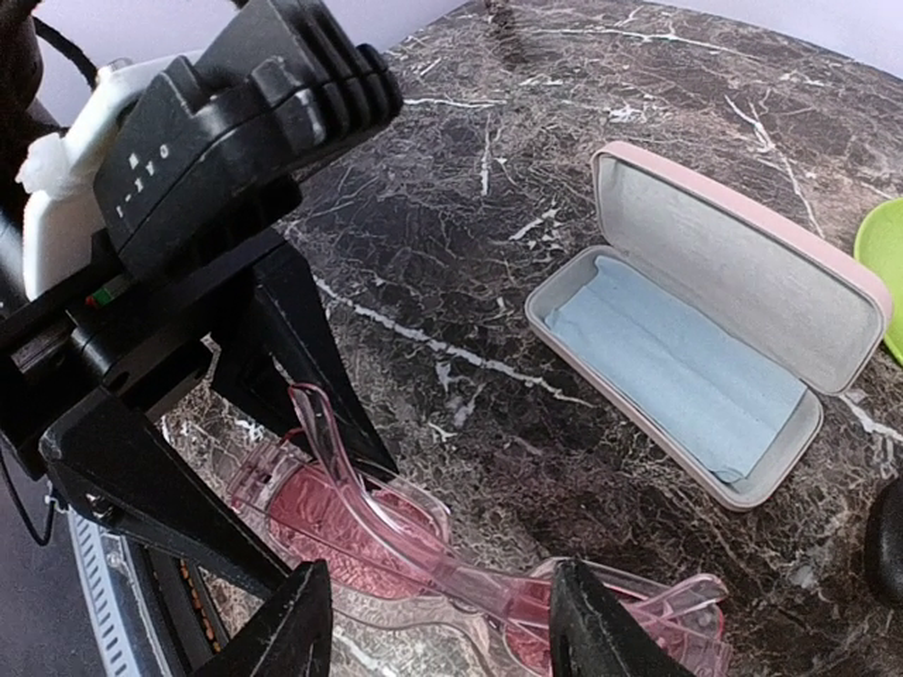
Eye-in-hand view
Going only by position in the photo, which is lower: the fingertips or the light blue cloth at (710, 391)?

the fingertips

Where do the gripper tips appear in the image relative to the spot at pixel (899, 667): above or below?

above

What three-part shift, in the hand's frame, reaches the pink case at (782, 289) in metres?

0.152 m right, 0.031 m up, 0.108 m forward

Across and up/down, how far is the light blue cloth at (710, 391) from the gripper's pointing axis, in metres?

0.132 m right, 0.027 m down

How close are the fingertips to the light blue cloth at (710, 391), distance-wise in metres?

roughly 0.179 m

